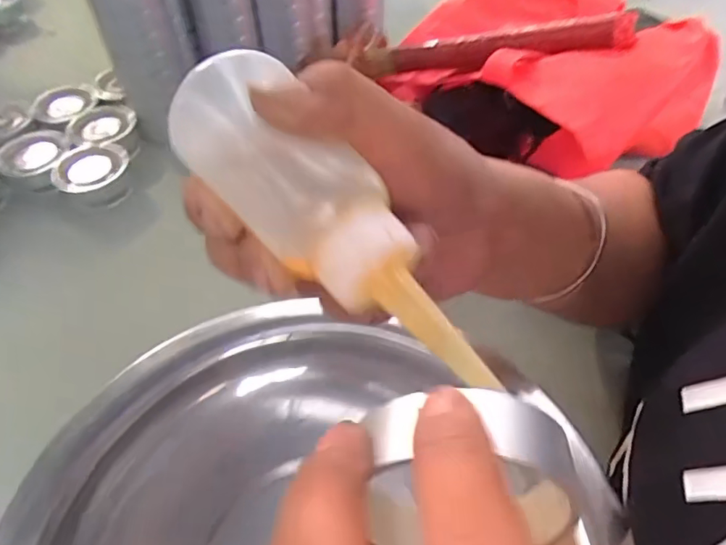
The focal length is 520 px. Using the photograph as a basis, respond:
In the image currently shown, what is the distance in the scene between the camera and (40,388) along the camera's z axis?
21.10 inches

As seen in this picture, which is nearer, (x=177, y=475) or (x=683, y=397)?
(x=683, y=397)

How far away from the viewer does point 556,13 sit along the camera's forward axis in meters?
0.59

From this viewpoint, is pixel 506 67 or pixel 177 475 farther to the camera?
pixel 506 67

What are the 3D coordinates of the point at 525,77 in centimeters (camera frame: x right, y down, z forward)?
(13.9, -16.6, 44.2)

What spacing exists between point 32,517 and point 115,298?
0.968 ft

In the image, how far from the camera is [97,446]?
0.927 ft

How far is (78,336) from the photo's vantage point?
1.760ft

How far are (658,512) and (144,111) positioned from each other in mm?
523

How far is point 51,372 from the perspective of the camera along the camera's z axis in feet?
1.76

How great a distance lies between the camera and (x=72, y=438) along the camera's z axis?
280 millimetres

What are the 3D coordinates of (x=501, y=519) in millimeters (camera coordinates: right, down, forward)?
(26, 46, 96)

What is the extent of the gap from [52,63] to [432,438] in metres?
0.79

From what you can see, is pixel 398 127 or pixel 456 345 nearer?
pixel 456 345

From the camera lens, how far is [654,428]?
0.25 metres

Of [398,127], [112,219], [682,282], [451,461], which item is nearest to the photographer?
[451,461]

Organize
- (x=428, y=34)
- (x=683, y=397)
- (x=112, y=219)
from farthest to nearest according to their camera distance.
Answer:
(x=428, y=34)
(x=112, y=219)
(x=683, y=397)

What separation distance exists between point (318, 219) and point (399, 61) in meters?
0.45

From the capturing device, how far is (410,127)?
0.19 meters

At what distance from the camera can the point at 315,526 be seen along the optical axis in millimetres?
108

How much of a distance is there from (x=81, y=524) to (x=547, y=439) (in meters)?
0.25

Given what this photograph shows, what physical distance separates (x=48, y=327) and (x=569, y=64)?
21.84 inches

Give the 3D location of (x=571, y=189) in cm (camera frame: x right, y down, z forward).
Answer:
(11.0, -4.4, 27.4)
